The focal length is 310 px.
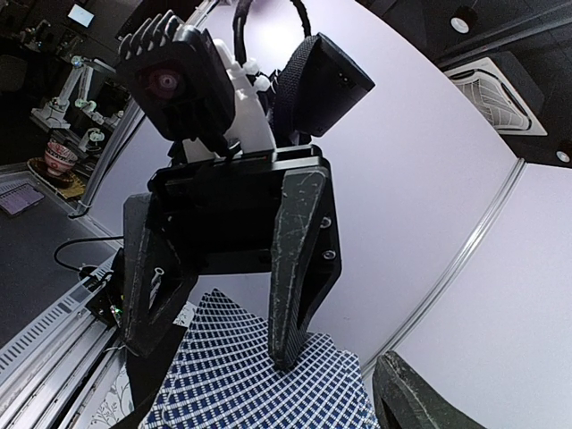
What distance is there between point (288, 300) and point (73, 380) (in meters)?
0.475

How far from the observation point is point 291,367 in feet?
0.325

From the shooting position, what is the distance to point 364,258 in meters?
0.842

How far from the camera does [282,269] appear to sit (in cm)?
10.9

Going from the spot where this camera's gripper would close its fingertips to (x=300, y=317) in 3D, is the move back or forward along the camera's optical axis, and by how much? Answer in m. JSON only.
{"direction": "forward", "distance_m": 0.027}

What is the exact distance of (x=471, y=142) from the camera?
78.7 cm

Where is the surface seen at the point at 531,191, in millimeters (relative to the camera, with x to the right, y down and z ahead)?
(746, -65, 725)

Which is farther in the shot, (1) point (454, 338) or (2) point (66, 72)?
(2) point (66, 72)

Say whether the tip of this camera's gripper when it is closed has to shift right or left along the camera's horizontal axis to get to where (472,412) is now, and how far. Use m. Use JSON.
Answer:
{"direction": "right", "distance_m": 0.429}

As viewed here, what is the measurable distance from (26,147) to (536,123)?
3.866 m

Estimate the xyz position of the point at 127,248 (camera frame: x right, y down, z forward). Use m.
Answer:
(-0.075, 0.017, 0.130)

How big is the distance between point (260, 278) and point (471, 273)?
633mm

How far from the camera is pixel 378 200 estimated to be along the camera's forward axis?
2.649ft

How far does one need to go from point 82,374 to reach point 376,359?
84.8cm

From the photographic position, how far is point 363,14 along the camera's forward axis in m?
0.692

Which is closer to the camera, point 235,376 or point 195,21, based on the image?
point 235,376

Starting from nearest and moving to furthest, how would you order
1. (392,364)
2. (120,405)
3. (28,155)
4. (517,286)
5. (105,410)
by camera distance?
(392,364), (105,410), (120,405), (517,286), (28,155)

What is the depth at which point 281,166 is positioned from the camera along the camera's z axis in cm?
14.0

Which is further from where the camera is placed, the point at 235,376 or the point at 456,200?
the point at 456,200

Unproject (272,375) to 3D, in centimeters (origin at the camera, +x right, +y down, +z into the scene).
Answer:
(-0.5, 5.4, 9.2)

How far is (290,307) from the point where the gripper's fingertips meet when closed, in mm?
22

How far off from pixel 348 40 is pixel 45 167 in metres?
0.970

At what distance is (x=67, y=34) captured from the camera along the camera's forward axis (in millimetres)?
2858

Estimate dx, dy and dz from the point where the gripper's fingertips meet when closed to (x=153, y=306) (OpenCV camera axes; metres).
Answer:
(-0.068, -0.006, 0.043)

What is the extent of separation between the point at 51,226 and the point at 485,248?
1.213 m

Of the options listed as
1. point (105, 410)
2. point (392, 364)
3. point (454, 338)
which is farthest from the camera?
point (454, 338)

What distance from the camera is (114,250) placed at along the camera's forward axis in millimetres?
726
